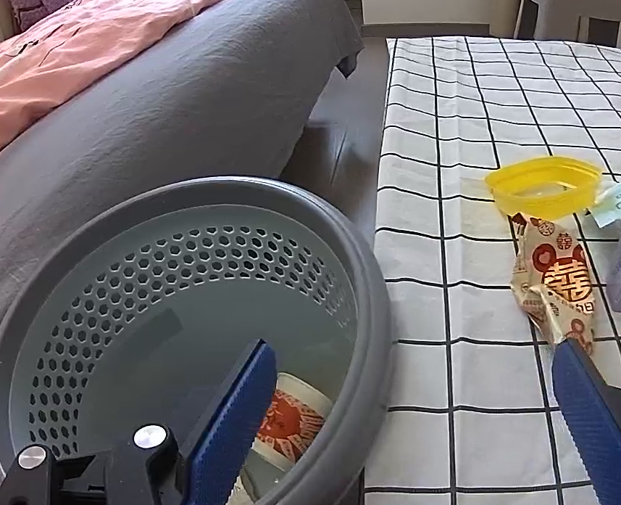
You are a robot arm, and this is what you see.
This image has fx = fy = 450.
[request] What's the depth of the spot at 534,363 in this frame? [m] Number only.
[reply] 0.193
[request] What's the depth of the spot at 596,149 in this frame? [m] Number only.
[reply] 0.310
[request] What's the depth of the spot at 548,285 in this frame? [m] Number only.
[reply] 0.217
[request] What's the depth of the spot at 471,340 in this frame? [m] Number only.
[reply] 0.209
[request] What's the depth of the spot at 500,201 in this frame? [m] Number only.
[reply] 0.256
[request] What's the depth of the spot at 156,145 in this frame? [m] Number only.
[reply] 0.462
